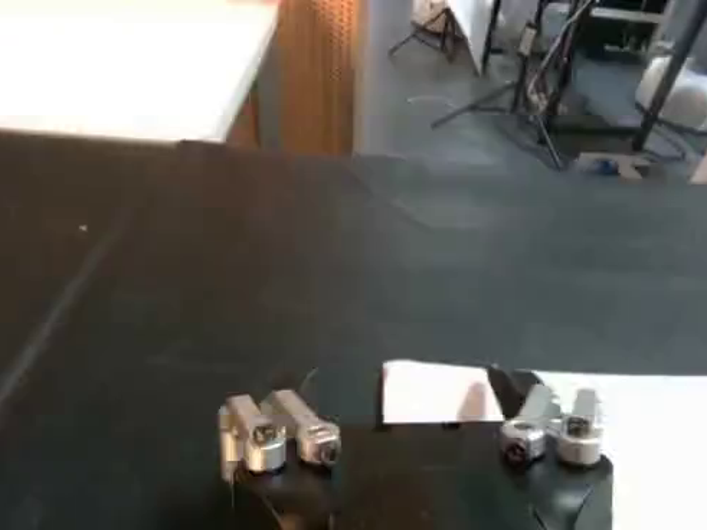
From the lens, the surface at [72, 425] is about 211 mm away.
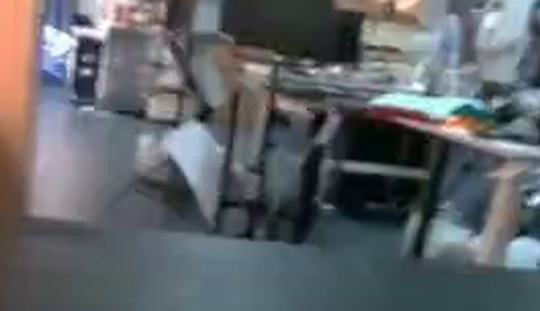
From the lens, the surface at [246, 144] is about 3748 mm away.
